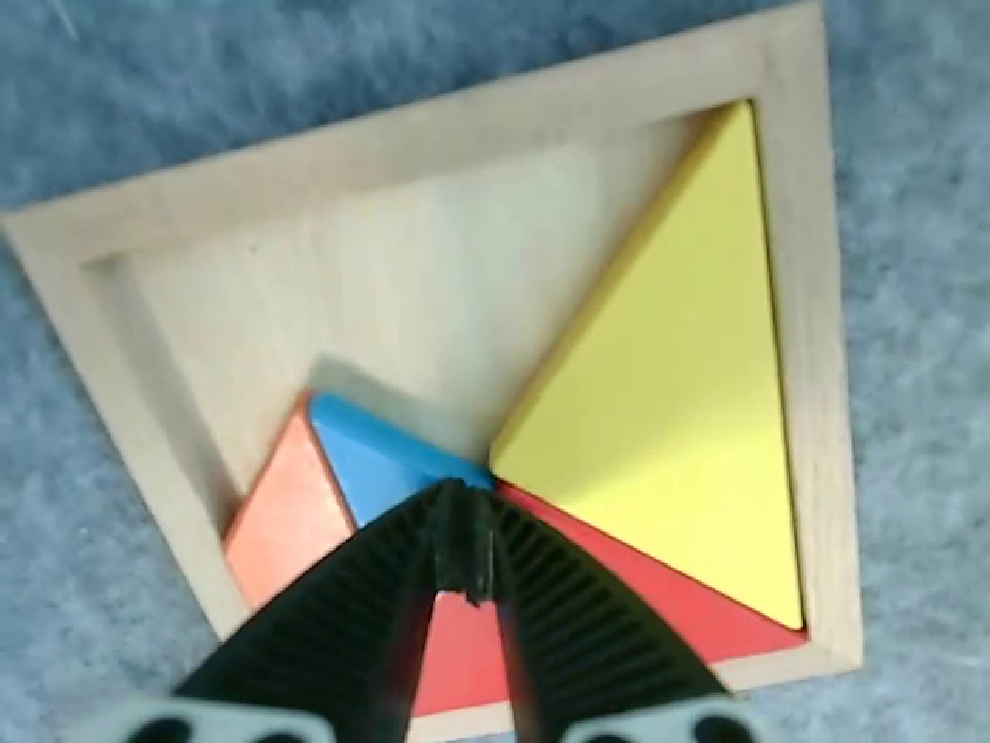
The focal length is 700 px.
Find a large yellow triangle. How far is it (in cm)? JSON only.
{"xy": [681, 404], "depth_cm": 11.3}
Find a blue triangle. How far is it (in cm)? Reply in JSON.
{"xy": [379, 466], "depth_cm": 11.7}
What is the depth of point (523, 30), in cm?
10.0
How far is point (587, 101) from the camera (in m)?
0.096
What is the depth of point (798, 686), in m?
0.150
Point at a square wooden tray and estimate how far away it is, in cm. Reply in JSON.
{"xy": [464, 146], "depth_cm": 9.9}
